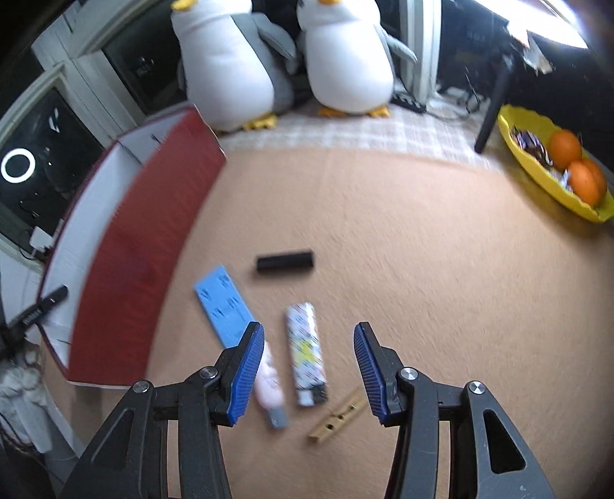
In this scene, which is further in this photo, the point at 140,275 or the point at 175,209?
the point at 175,209

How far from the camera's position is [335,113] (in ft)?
0.973

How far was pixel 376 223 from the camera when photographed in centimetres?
21.7

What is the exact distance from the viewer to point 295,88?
0.297 meters

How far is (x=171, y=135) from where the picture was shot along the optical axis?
0.616 ft

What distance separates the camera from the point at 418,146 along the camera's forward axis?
251 mm

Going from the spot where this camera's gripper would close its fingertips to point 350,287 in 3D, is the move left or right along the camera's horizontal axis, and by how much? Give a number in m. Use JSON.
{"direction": "right", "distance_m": 0.035}

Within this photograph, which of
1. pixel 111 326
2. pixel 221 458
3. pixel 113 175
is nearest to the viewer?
pixel 221 458

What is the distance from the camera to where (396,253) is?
0.202 metres

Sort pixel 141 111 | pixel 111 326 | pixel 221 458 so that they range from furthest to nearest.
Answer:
pixel 141 111, pixel 111 326, pixel 221 458

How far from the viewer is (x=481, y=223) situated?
197mm

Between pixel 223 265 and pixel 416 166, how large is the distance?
241 millimetres

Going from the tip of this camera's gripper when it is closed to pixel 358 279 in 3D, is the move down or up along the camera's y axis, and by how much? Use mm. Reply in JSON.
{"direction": "up", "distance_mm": 25}

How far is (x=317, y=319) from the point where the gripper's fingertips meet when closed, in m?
0.064

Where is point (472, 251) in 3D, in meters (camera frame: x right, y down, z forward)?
(0.159, -0.014, 0.188)

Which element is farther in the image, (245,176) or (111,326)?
(245,176)

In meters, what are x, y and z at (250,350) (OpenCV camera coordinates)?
(-0.024, 0.035, 0.093)

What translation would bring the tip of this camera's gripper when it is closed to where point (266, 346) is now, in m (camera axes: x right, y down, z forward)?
(-0.035, 0.029, 0.053)

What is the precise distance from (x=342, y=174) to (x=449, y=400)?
0.239 meters

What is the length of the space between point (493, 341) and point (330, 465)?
0.570ft

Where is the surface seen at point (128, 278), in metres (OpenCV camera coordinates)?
(-0.166, 0.011, 0.174)

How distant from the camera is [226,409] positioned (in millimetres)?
62

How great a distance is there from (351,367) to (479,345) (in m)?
0.115

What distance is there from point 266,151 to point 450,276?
268 mm

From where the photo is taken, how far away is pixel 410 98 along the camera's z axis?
0.957 ft

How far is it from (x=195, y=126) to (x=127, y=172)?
0.624 feet

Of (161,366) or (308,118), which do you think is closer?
(161,366)
